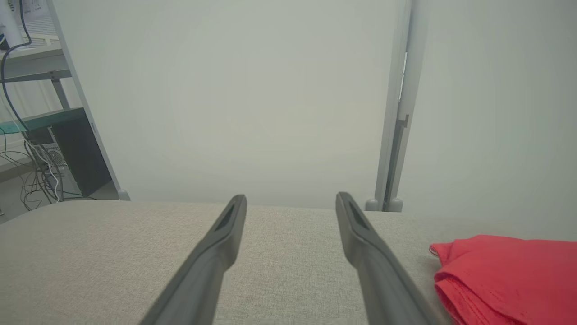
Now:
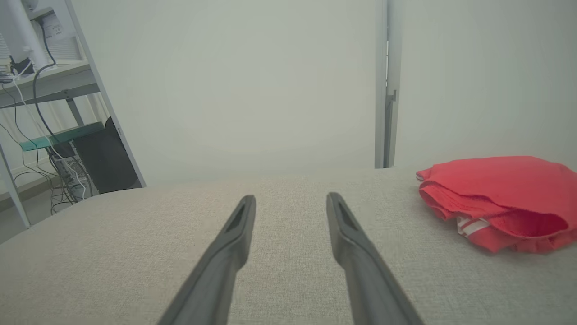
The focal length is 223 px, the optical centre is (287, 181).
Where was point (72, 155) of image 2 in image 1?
[50, 142]
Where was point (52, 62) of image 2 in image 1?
[27, 41]
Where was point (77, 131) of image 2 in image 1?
[58, 116]
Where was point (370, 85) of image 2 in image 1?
[379, 105]
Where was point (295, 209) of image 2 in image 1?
[268, 277]
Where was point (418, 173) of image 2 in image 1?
[433, 247]
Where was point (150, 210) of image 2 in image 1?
[94, 246]
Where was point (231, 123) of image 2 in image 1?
[217, 131]
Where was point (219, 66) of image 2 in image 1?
[207, 65]
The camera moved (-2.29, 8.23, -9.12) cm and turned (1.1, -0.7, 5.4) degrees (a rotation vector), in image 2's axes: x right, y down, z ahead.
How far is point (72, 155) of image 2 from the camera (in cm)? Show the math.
Same point in image 1: (50, 142)
Lens distortion: too large to triangulate
Depth: about 121.5 cm
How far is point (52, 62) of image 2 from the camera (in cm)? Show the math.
Same point in image 1: (27, 41)
Lens distortion: too large to triangulate
Depth: about 87.2 cm
